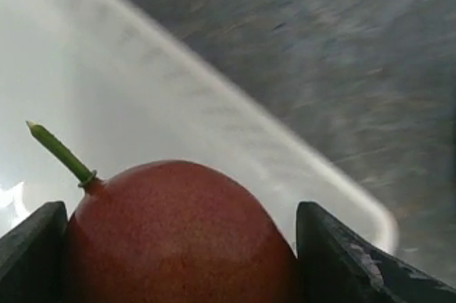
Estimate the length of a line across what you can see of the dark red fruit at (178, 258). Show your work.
Physical span ~ 5.3 cm
Edges: (64, 281), (283, 238)
Apparent span = sqrt((283 - 64)**2 + (281 - 238)**2) = 223 px
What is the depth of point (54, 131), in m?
0.304
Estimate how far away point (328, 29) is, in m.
0.336
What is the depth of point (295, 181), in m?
0.311
